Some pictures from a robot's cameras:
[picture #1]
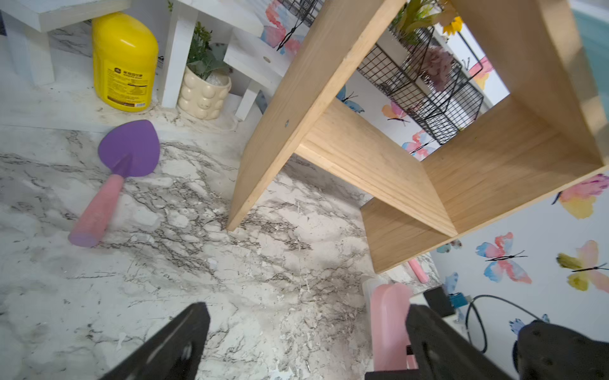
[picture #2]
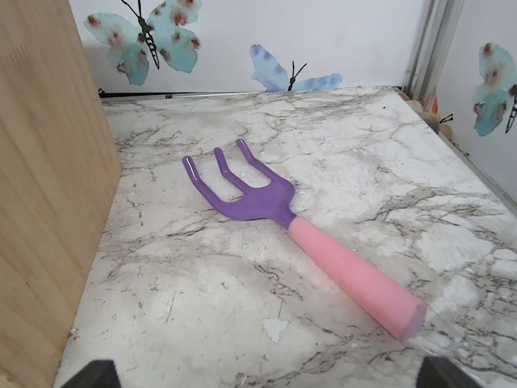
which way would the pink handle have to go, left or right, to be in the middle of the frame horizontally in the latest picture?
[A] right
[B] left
[B] left
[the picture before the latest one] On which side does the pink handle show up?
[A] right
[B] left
[B] left
